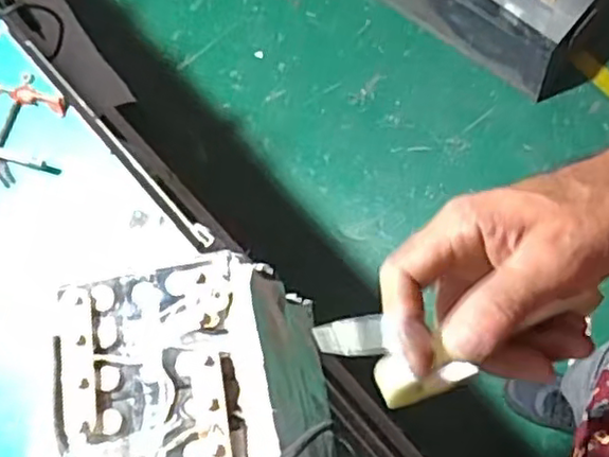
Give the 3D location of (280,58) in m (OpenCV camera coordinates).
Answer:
(-0.054, -0.424, 1.735)

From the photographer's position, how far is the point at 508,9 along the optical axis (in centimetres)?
172.5

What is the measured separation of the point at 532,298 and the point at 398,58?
4.749ft

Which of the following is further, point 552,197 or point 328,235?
point 328,235

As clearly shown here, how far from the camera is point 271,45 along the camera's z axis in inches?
68.67

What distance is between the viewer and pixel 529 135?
1.567 metres

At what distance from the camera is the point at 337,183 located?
1612 mm

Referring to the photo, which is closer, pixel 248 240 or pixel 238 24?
pixel 248 240

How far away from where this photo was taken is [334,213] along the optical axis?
5.208ft

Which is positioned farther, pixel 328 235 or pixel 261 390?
pixel 328 235

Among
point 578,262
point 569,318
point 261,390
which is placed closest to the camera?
point 578,262

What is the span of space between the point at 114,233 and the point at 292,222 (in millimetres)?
796

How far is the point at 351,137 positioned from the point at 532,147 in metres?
0.427

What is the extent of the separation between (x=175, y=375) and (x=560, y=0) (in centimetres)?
142.3

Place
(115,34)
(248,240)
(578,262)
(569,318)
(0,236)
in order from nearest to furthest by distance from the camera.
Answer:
(578,262)
(569,318)
(0,236)
(248,240)
(115,34)

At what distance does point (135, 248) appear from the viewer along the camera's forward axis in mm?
799

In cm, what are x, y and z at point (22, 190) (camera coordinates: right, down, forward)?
(-32.3, -4.5, 84.7)

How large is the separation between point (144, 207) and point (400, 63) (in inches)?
40.06

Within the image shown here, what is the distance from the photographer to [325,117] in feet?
5.532

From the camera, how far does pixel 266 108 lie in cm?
171.6

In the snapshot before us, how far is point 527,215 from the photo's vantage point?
308 millimetres

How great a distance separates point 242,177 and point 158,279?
1091 millimetres

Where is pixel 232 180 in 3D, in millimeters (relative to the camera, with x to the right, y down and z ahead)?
(-158, -111, 1613)
